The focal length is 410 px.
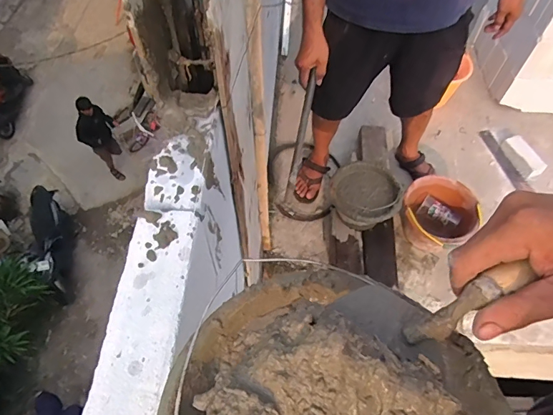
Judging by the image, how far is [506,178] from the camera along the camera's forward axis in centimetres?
193.7

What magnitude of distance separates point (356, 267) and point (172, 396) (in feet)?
4.24

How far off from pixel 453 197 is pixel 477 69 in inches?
37.04

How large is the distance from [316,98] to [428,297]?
0.87 meters

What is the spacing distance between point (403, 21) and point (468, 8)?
18.7 cm

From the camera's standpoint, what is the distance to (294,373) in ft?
0.76

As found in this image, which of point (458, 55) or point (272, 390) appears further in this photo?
point (458, 55)

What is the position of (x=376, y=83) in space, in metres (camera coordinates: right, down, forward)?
(0.502, -0.621, 2.077)

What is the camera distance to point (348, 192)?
1.50 meters

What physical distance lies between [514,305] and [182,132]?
456mm

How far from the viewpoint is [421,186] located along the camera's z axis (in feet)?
5.23

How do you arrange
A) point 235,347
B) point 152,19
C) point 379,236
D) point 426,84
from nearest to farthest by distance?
1. point 235,347
2. point 152,19
3. point 426,84
4. point 379,236

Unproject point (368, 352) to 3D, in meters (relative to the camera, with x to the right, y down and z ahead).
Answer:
(0.055, 0.087, 0.249)

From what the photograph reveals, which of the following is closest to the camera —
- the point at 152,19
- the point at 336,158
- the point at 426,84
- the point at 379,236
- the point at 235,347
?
the point at 235,347

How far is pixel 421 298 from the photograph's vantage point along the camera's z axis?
5.272ft

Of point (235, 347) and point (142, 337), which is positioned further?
point (142, 337)

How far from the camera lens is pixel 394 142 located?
76.04 inches

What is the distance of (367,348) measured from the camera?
25.1 cm

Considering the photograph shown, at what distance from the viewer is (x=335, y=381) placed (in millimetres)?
234

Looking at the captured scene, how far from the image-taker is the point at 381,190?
60.97 inches

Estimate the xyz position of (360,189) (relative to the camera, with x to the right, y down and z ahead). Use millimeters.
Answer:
(312, -67, 1533)

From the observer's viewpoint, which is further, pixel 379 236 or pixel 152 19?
pixel 379 236

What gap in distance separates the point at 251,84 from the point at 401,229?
3.533ft
